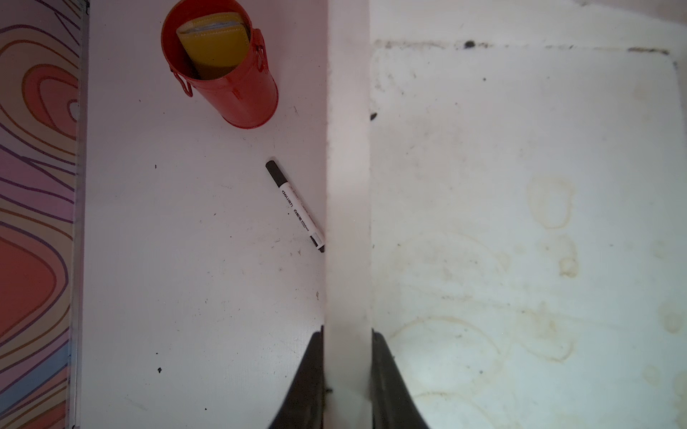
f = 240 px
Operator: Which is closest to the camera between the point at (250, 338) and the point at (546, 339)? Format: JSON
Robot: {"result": "point at (546, 339)"}
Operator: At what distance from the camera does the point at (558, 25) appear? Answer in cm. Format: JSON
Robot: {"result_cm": 10.9}
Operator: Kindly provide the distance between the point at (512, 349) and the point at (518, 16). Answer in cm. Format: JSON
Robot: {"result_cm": 14.0}
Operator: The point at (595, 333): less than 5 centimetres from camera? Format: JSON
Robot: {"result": false}
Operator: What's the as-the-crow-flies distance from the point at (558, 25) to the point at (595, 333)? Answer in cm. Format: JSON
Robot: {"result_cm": 13.3}
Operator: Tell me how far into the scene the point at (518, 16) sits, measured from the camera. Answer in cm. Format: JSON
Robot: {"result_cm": 10.7}
